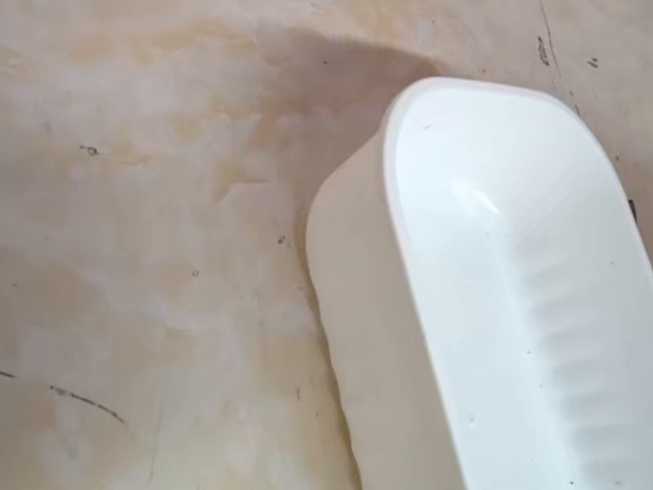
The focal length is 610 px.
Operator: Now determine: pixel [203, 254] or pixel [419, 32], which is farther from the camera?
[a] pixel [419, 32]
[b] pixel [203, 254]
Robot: [a] pixel [419, 32]
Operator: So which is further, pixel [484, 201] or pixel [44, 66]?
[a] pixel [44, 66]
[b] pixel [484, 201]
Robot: [b] pixel [484, 201]
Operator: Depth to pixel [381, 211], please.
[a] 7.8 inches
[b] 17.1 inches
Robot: [a] 7.8 inches
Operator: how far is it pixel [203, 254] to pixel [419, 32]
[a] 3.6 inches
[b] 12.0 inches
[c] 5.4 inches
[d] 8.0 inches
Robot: [d] 8.0 inches
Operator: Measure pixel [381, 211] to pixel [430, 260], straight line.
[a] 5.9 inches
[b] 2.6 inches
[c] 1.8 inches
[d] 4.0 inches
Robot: [d] 4.0 inches
